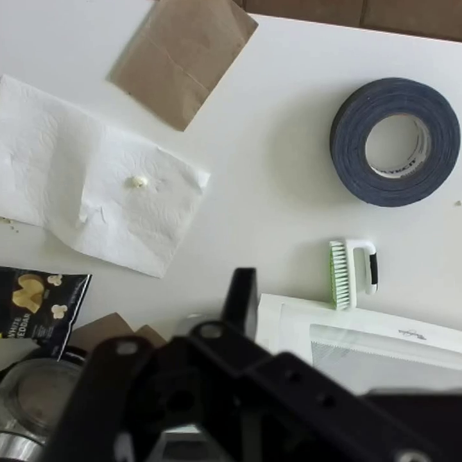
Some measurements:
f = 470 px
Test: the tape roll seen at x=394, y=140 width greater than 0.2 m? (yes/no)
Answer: No
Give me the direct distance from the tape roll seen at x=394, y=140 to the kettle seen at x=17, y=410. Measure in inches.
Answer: 23.5 in
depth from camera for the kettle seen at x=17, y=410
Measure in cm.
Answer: 60.7 cm
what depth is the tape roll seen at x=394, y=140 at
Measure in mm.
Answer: 607 mm
